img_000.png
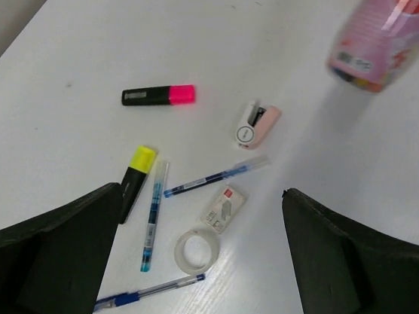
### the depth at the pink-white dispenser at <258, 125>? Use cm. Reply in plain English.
Looks like 37.0 centimeters.

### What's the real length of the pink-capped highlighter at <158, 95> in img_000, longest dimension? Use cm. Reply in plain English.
10.7 centimeters, roughly.

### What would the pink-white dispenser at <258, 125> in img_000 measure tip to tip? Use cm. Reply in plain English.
Roughly 6.2 centimeters at its longest.

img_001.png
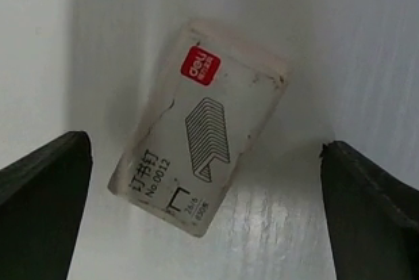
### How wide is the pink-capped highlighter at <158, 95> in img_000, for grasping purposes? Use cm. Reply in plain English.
About 2.7 centimeters across.

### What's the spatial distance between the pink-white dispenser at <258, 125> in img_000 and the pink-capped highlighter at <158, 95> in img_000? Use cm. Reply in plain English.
My estimate is 14.4 centimeters.

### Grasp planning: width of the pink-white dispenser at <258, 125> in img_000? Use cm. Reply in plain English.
Close to 3.8 centimeters.

